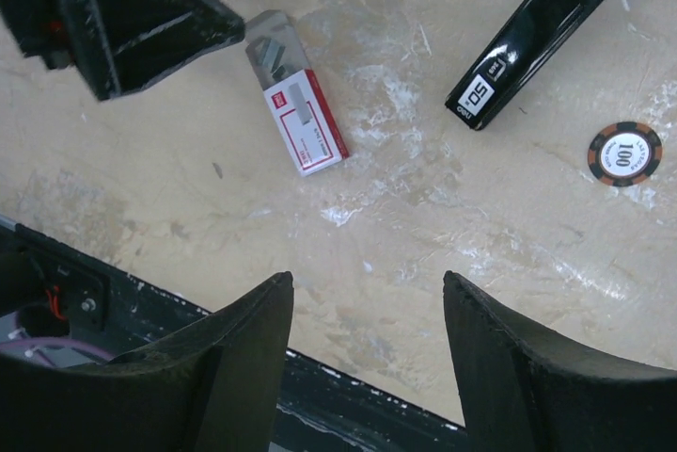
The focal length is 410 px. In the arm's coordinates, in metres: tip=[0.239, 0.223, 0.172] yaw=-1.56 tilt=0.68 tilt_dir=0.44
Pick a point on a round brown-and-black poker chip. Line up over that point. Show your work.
Round brown-and-black poker chip: at (626, 150)
Spot straight below the gripper: (436, 224)
Gap right in the image ≈ 0.116 m
Gap up in the image ≈ 0.055 m
Image right, in the arm's axes = (cos(yaw), sin(yaw)) = (cos(-1.56), sin(-1.56)) = (0.011, -1.000)
Image up, in the arm's axes = (-sin(yaw), cos(yaw)) = (1.000, 0.011)
Move = gap right × image right + gap up × image up = 0.116 × (0.011, -1.000) + 0.055 × (1.000, 0.011) = (0.056, -0.115) m
New position = tip + move = (0.239, 0.223) + (0.056, -0.115) = (0.295, 0.108) m
Distance to move = √(0.056² + (-0.115)²) = 0.128 m
Lined up to begin with (within 0.02 m)? 0.128 ≥ 0.02, so no
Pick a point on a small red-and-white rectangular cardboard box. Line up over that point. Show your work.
Small red-and-white rectangular cardboard box: at (275, 51)
Spot straight below the gripper: (436, 224)
Gap right in the image ≈ -0.114 m
Gap up in the image ≈ 0.121 m
Image right, in the arm's axes = (cos(yaw), sin(yaw)) = (cos(-1.56), sin(-1.56)) = (0.011, -1.000)
Image up, in the arm's axes = (-sin(yaw), cos(yaw)) = (1.000, 0.011)
Move = gap right × image right + gap up × image up = -0.114 × (0.011, -1.000) + 0.121 × (1.000, 0.011) = (0.120, 0.115) m
New position = tip + move = (0.239, 0.223) + (0.120, 0.115) = (0.359, 0.338) m
Distance to move = √(0.120² + 0.115²) = 0.166 m
Lined up to begin with (within 0.02 m)? 0.166 ≥ 0.02, so no
